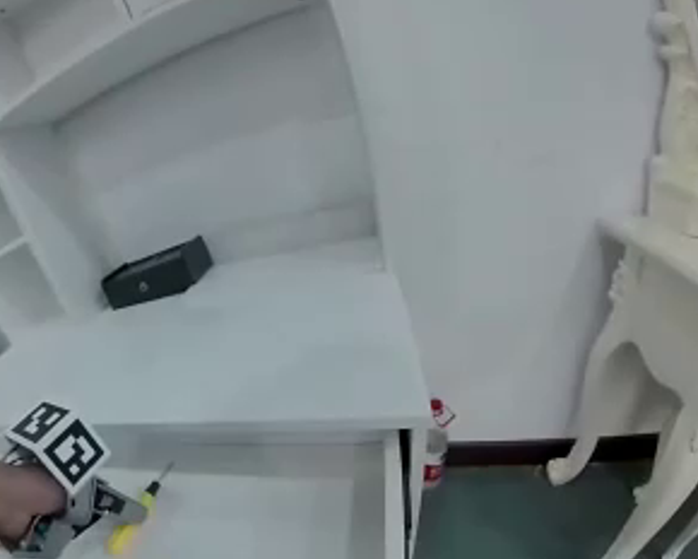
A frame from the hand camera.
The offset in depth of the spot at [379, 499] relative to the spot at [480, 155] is -39.4 centimetres.
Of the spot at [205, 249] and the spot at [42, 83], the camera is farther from the spot at [205, 249].
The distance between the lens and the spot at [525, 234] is 84.4 centimetres.
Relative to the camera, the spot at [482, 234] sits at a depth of 84.1 centimetres.
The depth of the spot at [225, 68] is 75.1 centimetres.
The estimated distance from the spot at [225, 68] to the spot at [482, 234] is 62.6 centimetres.
